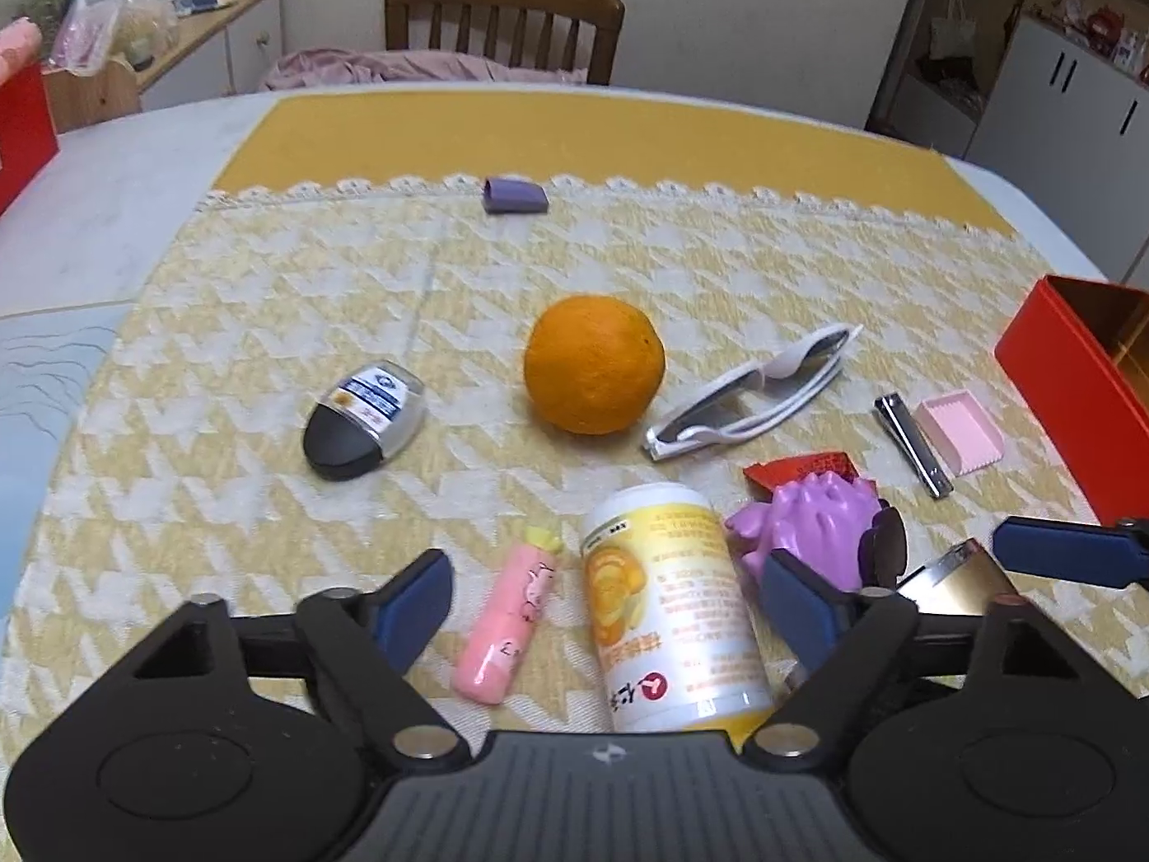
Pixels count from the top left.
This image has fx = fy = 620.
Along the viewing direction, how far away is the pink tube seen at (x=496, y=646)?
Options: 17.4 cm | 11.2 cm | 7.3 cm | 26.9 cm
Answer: 17.4 cm
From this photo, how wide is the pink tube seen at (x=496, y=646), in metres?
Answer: 0.017 m
